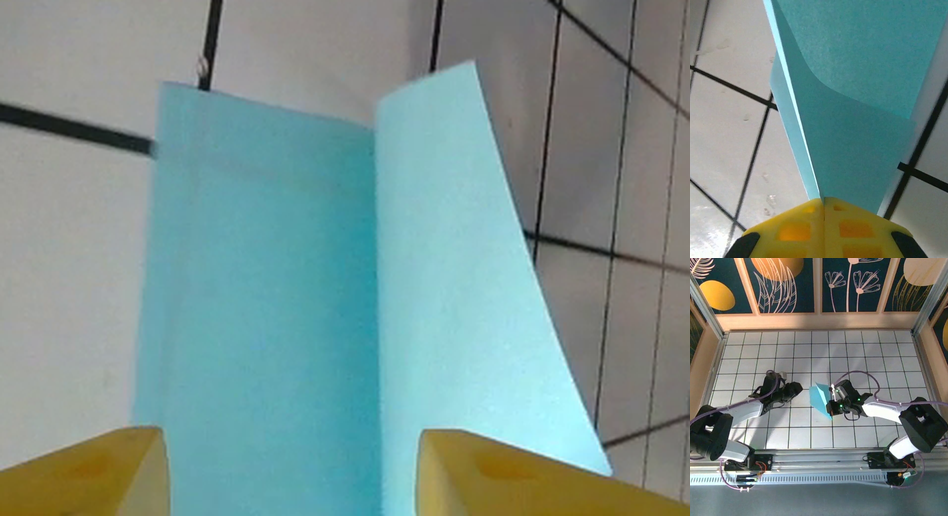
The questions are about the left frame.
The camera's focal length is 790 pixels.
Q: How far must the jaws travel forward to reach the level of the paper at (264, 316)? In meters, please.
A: 0.10
